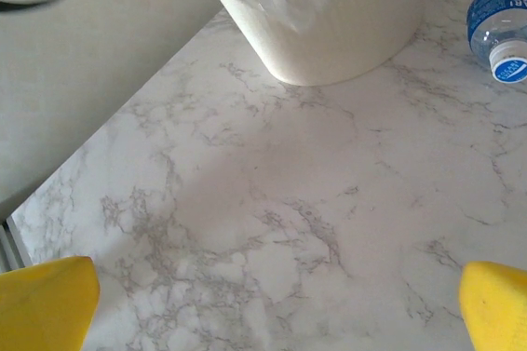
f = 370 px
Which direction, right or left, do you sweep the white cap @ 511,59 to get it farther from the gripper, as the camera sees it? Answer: right
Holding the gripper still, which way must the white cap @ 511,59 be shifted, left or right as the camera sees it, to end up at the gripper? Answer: left
